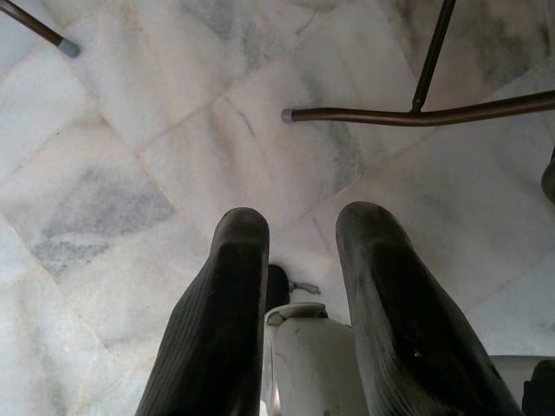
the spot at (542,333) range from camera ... 661 mm
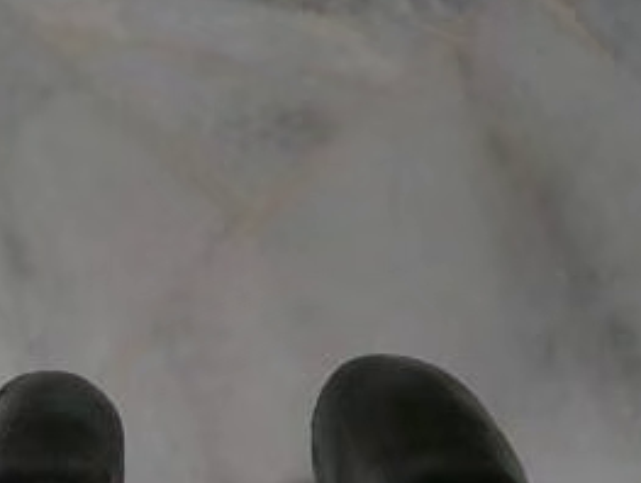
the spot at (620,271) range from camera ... 696 mm
